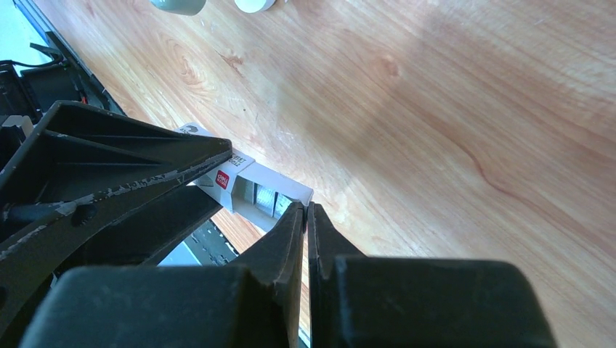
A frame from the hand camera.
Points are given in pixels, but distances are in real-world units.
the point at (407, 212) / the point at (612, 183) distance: 0.07m
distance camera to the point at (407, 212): 0.15m
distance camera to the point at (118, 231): 0.16m
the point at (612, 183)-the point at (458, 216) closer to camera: the point at (612, 183)
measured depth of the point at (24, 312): 0.10m
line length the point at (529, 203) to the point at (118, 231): 0.18m
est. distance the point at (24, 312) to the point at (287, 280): 0.09m
